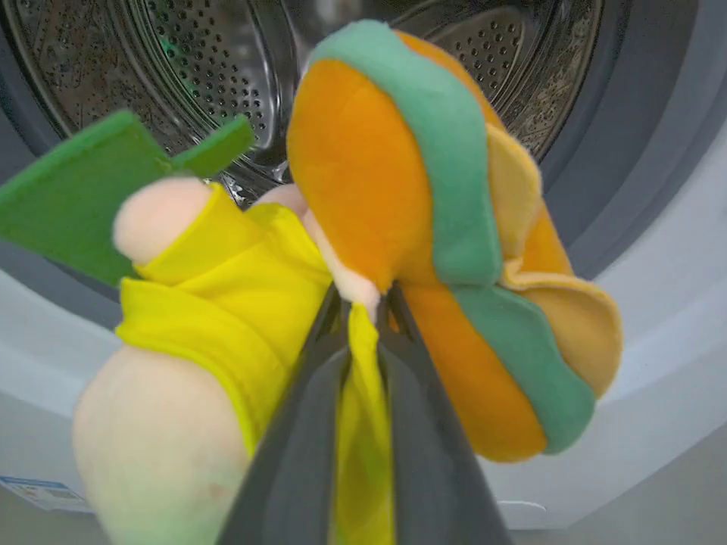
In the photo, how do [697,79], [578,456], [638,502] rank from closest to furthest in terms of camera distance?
[697,79]
[578,456]
[638,502]

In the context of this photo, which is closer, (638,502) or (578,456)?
(578,456)

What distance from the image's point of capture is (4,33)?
0.175 metres

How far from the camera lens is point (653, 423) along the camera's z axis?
240mm

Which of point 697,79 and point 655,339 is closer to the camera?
point 697,79

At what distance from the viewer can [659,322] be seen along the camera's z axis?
20.0 cm

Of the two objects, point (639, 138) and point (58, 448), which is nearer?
point (639, 138)

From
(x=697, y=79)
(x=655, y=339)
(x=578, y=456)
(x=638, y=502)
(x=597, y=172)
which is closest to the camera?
(x=697, y=79)

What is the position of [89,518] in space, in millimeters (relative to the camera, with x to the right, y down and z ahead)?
(-327, 295, 437)

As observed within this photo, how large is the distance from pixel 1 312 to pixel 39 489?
1.024 ft

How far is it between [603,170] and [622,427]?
18.5 centimetres

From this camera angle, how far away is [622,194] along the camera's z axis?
0.500 ft

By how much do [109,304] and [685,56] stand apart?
29.6 cm

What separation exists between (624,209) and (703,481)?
0.597 m

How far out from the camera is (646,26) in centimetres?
13.1

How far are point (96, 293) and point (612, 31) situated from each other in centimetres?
29.2

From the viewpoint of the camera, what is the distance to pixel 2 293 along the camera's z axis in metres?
0.214

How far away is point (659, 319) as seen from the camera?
0.199 meters

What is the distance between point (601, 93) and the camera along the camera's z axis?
0.162m

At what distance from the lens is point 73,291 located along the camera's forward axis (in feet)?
0.695

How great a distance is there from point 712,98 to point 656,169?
0.030 meters

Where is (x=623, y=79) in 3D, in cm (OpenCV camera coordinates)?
(10.9, -8.1, 14.7)

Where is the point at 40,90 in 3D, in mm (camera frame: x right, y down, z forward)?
(-184, -104, 204)
